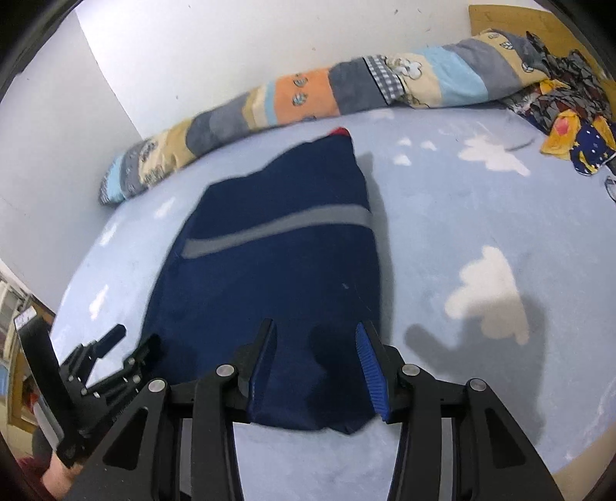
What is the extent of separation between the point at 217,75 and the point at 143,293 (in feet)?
3.239

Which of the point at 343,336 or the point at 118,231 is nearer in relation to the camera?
the point at 343,336

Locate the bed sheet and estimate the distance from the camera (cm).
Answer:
[481, 278], 17.6 cm

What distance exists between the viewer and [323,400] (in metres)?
0.132

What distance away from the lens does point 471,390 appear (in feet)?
0.197

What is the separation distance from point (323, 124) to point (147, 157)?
61.2 centimetres

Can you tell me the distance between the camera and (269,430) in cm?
15.7

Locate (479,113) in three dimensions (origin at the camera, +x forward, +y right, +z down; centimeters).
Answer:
(37.4, 39.7, -35.2)

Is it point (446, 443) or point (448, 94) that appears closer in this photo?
point (446, 443)

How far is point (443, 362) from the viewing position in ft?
0.486

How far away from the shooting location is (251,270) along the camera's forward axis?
207 mm

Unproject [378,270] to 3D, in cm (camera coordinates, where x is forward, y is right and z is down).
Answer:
(19.0, 5.4, 0.8)

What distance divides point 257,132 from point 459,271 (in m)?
0.627

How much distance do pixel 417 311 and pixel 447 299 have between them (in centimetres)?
3.0

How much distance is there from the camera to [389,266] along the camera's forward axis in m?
0.217

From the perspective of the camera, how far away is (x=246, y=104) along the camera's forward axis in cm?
53.1

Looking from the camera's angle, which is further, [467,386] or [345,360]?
[345,360]

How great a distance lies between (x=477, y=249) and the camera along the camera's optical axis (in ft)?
0.638
